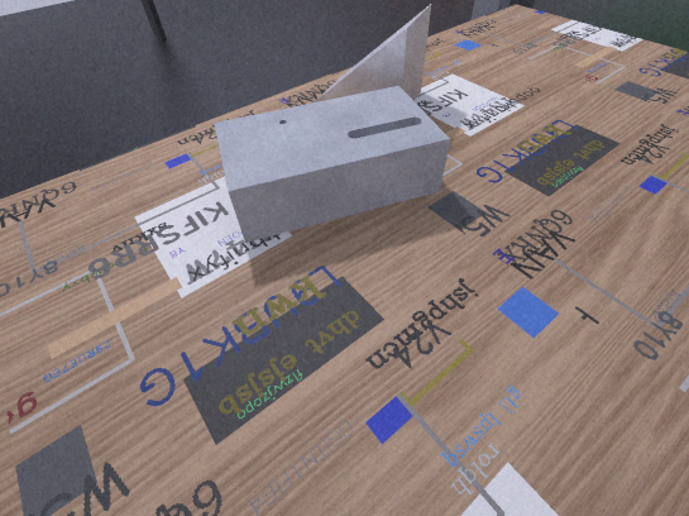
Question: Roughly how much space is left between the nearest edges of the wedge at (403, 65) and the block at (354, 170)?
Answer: ~35 mm

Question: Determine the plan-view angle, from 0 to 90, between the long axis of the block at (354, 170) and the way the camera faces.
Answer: ~73°

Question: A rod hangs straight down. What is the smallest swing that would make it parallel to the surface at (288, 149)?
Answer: ~90°

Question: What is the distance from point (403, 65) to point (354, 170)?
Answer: ~184 mm

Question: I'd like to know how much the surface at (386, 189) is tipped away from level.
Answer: ~90°

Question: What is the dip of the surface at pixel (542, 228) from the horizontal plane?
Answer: ~0°

